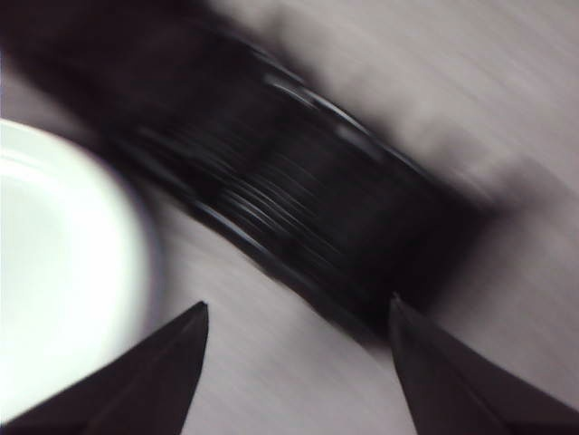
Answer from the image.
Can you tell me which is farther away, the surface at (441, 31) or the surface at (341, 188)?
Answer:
the surface at (441, 31)
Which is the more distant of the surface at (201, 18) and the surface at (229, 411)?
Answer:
the surface at (201, 18)
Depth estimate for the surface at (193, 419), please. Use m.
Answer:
approximately 0.231 m
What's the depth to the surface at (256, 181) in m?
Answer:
approximately 0.242 m
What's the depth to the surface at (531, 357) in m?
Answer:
approximately 0.261 m
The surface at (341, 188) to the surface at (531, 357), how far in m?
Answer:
approximately 0.163 m
